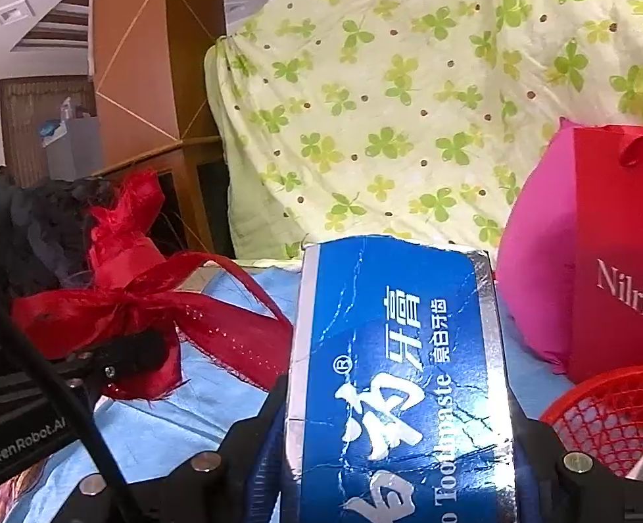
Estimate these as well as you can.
dist the point at <289, 110> to the point at <463, 311>? (Unit: cm) Round it. Use a full sentence.
Answer: The segment joining the point at <289, 110> and the point at <463, 311> has a length of 118 centimeters.
Range to the point at <622, 157>? (Unit: cm) Round it. Use a full sentence.
Answer: The range from the camera to the point at <622, 157> is 26 centimeters.
Say the depth of the point at <415, 101>. (Unit: cm) Round it. Use a full sentence.
Answer: Measured from the camera, the point at <415, 101> is 105 centimeters away.
Determine the distance from the point at <415, 101> to the point at <135, 43>. (Unit: cm) Round it. Use a full sentence.
Answer: The vector from the point at <415, 101> to the point at <135, 43> has a length of 94 centimeters.
How far does the point at <489, 465> lie from the point of view of this shot? (Unit: cm) Round it. Use a full sentence.
Answer: The camera depth at the point at <489, 465> is 8 centimeters.
Of the point at <626, 208> and the point at <463, 311>, is the latter farther from the camera?
Answer: nope
Estimate the distance between the camera and the point at <289, 110>. (Unit: cm) Round it. Use a full sentence.
Answer: Looking through the camera, the point at <289, 110> is about 118 centimeters away.
